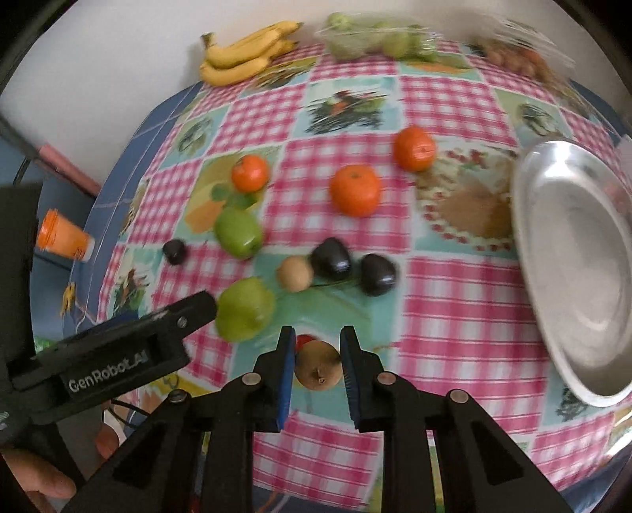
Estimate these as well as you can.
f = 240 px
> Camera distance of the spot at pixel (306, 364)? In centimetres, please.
11.0 centimetres
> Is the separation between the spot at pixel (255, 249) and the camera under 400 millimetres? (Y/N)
Y
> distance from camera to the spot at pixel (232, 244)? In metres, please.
0.174 metres
